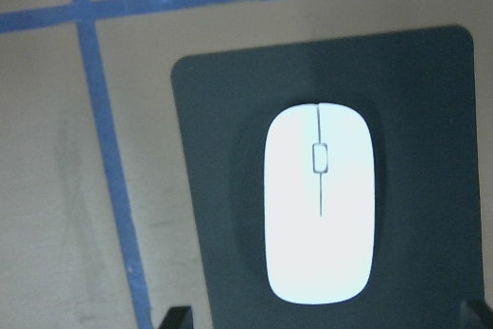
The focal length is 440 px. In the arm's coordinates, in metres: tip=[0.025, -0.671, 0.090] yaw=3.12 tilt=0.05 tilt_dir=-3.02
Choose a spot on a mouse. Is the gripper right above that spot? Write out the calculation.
Mouse: at (320, 193)
Going straight down, the gripper lands at: (305, 242)
Offset right in the image ≈ 0.008 m
Offset up in the image ≈ 0.027 m
Image right, in the arm's axes = (cos(yaw), sin(yaw)) = (cos(3.12), sin(3.12)) = (-1.000, 0.022)
Image up, in the arm's axes = (-sin(yaw), cos(yaw)) = (-0.022, -1.000)
Move = offset right × image right + offset up × image up = 0.008 × (-1.000, 0.022) + 0.027 × (-0.022, -1.000) = (-0.009, -0.027) m
Goal = tip + move = (0.025, -0.671) + (-0.009, -0.027) = (0.016, -0.698) m
Length of the move = √((-0.009)² + (-0.027)²) = 0.028 m
Lined up (within 0.02 m)? 0.028 ≥ 0.02, so no
